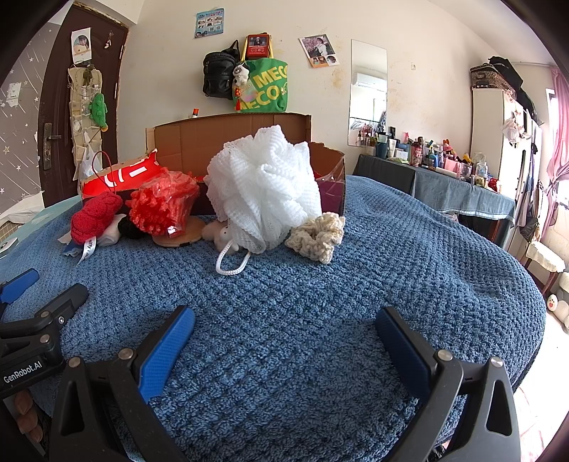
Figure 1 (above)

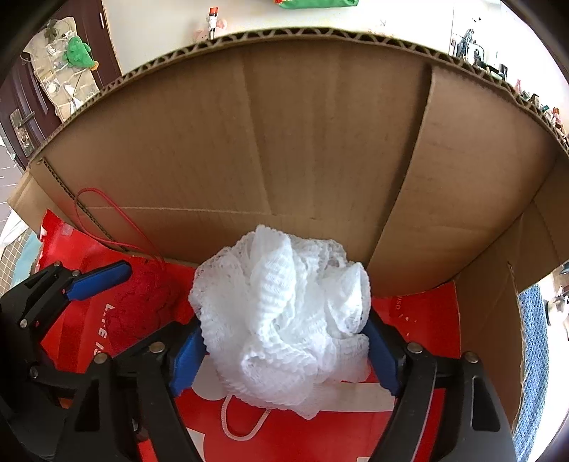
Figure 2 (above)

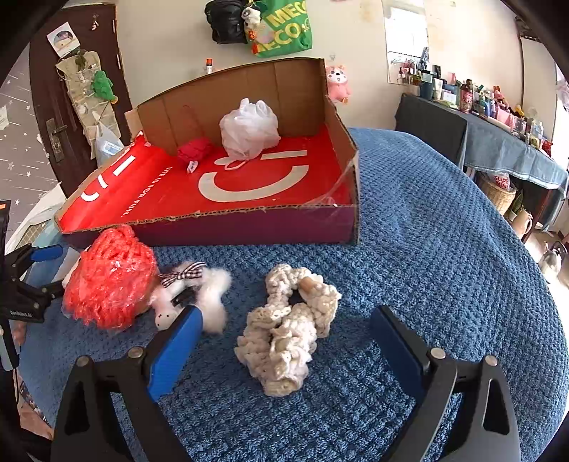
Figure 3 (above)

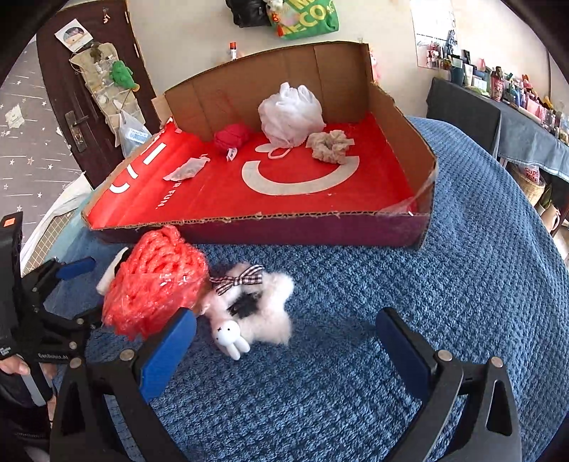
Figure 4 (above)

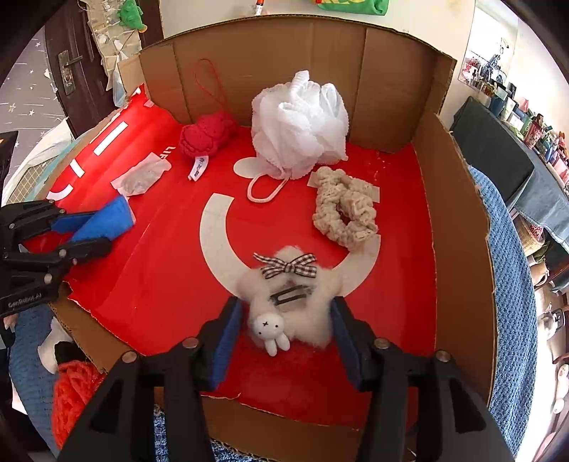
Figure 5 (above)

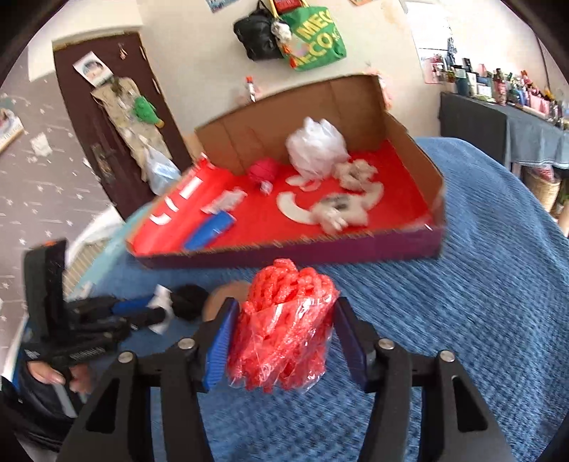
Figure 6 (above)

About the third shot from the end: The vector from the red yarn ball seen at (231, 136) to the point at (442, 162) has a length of 28.5cm.
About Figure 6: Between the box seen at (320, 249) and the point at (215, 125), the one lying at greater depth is the point at (215, 125).
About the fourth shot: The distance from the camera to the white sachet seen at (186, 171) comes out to 27.5cm.
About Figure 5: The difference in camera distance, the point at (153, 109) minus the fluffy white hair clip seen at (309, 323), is 11.0cm.
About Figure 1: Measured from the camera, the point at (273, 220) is 15.7cm away.
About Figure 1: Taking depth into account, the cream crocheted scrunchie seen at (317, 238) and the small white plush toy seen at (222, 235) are 7.2cm apart.
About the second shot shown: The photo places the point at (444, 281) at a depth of 11.7cm.
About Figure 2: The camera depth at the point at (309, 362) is 7.5cm.
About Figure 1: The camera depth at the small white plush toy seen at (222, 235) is 16.4cm.
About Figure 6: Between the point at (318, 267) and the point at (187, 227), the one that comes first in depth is the point at (318, 267).
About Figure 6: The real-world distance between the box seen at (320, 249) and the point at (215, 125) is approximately 34.8cm.
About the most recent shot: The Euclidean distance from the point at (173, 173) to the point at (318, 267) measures 129.4cm.
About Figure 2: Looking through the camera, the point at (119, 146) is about 6.8cm away.
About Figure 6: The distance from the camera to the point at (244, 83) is 106.8cm.
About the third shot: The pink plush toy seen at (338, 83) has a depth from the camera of 92.0cm.
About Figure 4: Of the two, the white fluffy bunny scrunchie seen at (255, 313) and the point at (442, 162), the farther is the point at (442, 162).
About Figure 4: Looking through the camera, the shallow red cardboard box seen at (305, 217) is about 11.6cm away.
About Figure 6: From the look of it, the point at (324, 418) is 9.4cm from the camera.
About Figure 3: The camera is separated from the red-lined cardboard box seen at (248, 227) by 14.3cm.
